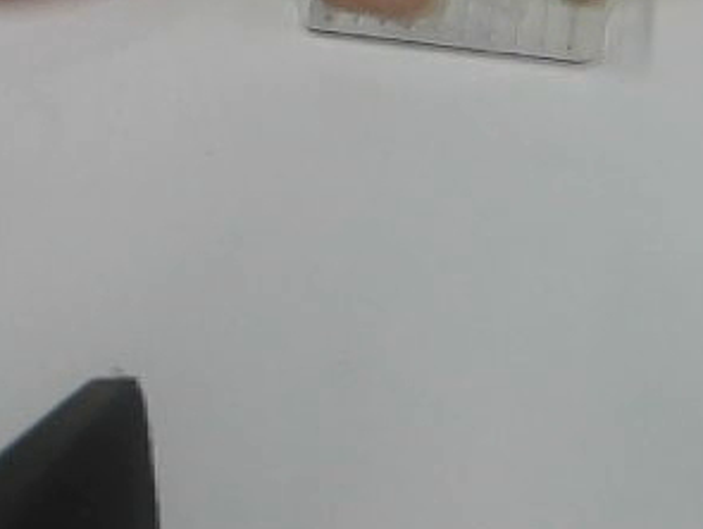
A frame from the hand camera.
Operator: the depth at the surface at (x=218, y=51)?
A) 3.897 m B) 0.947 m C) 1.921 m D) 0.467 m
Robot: D) 0.467 m
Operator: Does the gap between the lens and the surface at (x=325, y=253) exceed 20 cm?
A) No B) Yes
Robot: B) Yes
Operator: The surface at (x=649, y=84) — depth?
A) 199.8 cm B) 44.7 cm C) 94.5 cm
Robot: B) 44.7 cm
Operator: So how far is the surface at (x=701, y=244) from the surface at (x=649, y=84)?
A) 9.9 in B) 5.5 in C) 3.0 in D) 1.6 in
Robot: C) 3.0 in
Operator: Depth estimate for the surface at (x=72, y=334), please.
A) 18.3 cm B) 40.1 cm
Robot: B) 40.1 cm
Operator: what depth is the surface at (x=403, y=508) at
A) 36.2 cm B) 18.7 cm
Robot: A) 36.2 cm
